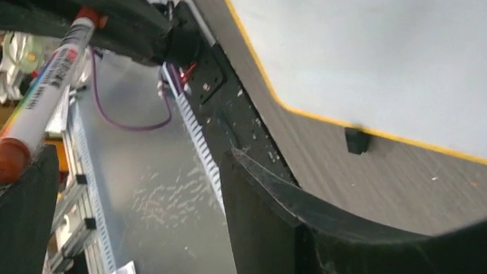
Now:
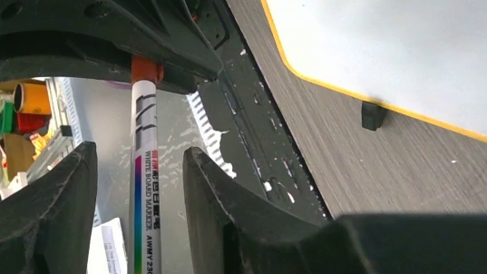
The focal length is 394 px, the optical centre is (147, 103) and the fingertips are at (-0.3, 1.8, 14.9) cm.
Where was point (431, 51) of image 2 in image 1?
[389, 75]
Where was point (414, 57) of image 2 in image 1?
[378, 82]
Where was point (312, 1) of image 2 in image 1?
[288, 40]
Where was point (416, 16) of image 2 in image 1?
[370, 46]
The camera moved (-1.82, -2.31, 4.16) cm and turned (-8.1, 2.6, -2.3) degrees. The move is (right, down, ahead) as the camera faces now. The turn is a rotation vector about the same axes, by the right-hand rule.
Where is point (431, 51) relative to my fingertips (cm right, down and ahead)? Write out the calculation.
In image 1: (389, 75)
Lens distortion: small
Corrected for the turn = (389, 75) rotated by (8.1, -2.6, 2.3) degrees = (371, 29)
Shift in x = 371 - 431 = -60 px
Pixels from centre = 371 - 147 = 224 px
Depth = (focal length * move right - pixels from centre * move ahead) / shift = (394 * (-1.82) - 224 * 4.16) / (-60) = (-717.08 - 931.84) / (-60) = -1648.92 / (-60) = 27.5 cm
Right of the camera ~ 20.1 cm
Down from the camera ~ -3.7 cm
Offset = (right, down, depth) - fingertips = (20.1, -3.7, 27.5) - (-0.3, 1.8, 14.9) = (20.4, -5.5, 12.6) cm
Between the fingers? no
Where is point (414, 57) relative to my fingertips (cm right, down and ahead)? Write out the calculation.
In image 1: (378, 82)
Lens distortion: small
Corrected for the turn = (378, 82) rotated by (8.1, -2.6, 2.3) degrees = (360, 36)
Shift in x = 360 - 414 = -54 px
Pixels from centre = 360 - 147 = 213 px
Depth = (focal length * move right - pixels from centre * move ahead) / shift = (394 * (-1.82) - 213 * 4.16) / (-54) = (-717.08 - 886.08) / (-54) = -1603.16 / (-54) = 29.7 cm
Right of the camera ~ 20.5 cm
Down from the camera ~ -3.5 cm
Offset = (right, down, depth) - fingertips = (20.5, -3.5, 29.7) - (-0.3, 1.8, 14.9) = (20.8, -5.3, 14.8) cm
Between the fingers? no
